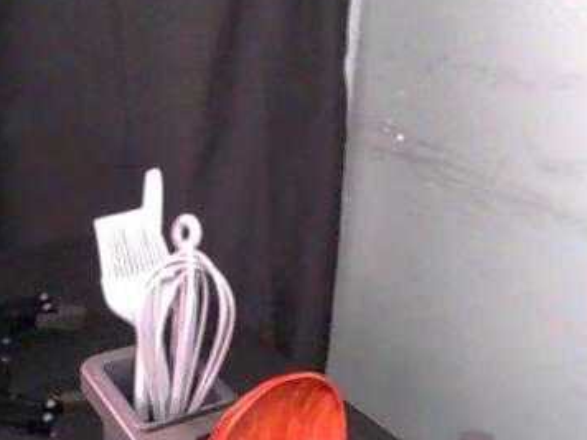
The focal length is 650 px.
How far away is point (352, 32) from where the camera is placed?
918 mm

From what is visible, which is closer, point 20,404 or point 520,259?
point 20,404

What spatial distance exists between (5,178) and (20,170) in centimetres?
2.1

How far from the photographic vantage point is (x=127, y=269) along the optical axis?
1.037 ft

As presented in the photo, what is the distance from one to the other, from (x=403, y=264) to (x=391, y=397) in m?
0.217

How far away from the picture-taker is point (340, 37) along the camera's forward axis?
0.907 metres

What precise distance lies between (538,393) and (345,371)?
1.126 feet

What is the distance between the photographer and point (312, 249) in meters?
0.990

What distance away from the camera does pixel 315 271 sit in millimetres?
1001

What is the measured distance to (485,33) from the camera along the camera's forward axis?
772 millimetres

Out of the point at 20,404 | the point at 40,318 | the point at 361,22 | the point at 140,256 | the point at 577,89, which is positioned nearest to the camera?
the point at 140,256

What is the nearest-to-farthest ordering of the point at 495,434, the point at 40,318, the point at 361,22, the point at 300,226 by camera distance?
the point at 40,318
the point at 495,434
the point at 361,22
the point at 300,226

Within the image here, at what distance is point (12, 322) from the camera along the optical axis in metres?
0.460

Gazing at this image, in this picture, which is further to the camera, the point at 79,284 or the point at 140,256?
the point at 79,284

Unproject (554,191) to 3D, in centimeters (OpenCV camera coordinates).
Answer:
(29.6, -3.2, 73.8)

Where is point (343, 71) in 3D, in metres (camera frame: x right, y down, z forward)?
(0.071, -0.211, 0.925)

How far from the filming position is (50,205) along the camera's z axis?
0.873m

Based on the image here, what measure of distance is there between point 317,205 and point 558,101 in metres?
0.373

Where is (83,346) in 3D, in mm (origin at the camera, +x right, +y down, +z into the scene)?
(-216, 131, 665)

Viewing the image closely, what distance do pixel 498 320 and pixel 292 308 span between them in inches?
13.05

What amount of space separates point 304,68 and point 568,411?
555mm

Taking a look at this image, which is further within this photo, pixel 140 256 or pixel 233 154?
pixel 233 154

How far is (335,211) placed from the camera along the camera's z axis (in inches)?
38.33
